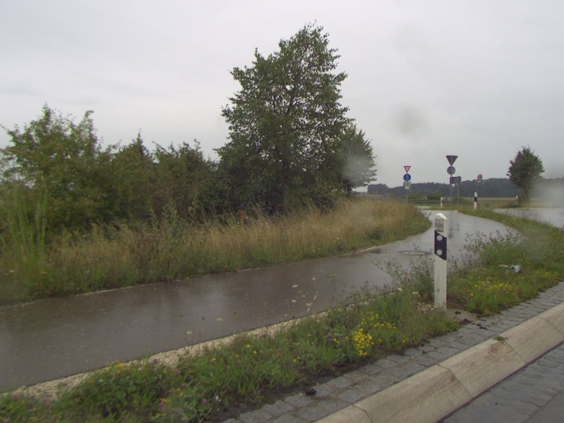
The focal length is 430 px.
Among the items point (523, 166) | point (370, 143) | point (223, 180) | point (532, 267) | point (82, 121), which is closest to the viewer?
point (532, 267)

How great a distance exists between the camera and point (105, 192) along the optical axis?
1057 centimetres

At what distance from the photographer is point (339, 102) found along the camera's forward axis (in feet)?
43.5

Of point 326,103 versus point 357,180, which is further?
point 357,180

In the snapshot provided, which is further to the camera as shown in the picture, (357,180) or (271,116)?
(357,180)

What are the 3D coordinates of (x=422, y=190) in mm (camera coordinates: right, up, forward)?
(19096, 2698, 58811)

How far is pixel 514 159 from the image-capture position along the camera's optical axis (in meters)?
45.8

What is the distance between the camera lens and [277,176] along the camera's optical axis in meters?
14.7

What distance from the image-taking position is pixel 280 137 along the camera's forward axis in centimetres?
1201

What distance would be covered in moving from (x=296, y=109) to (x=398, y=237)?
4.93 m

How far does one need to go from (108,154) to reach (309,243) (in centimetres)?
553

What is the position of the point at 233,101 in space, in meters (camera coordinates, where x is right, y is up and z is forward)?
(-1.55, 3.38, 13.67)

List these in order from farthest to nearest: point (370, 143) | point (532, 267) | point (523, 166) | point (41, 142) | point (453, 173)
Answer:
point (523, 166) → point (370, 143) → point (453, 173) → point (41, 142) → point (532, 267)

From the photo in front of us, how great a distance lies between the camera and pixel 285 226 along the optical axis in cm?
981

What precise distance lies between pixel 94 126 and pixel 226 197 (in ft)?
13.5

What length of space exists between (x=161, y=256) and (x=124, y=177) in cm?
617

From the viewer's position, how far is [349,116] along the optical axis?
13395 mm

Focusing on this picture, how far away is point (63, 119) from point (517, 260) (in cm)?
1085

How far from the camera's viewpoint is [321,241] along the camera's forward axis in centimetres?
901

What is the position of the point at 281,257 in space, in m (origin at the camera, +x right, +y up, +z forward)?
(-0.02, -0.78, 7.70)

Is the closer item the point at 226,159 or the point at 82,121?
the point at 82,121

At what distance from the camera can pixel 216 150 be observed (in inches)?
557

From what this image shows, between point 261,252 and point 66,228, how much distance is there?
5495mm
